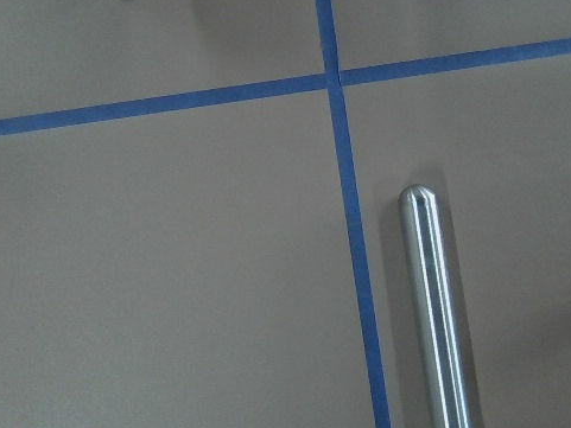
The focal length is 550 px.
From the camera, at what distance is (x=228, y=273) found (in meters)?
0.353

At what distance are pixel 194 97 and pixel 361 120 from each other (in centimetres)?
10.6

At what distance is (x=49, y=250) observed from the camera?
1.147 ft

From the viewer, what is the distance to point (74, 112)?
34.3 centimetres

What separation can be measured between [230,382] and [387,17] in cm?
25.2

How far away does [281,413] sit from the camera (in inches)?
14.19

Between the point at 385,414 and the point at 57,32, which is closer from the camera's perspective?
the point at 57,32

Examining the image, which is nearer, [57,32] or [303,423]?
[57,32]

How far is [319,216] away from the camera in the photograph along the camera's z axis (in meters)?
0.351

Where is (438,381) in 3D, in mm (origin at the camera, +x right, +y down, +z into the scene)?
(96, 105, 349)

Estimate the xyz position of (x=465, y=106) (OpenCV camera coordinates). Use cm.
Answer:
(11.5, -6.9, 34.7)

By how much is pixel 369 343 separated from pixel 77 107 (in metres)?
0.237

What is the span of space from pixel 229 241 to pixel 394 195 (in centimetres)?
10.9

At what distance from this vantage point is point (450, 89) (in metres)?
0.346

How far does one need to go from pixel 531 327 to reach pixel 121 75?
30.7 centimetres

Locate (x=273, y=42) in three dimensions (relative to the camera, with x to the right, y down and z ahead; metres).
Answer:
(-0.007, -0.108, 0.342)

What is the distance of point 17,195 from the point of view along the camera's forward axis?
1.137ft

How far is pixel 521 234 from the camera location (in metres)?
0.354

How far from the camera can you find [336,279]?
0.354 m

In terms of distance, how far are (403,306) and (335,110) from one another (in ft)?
0.435
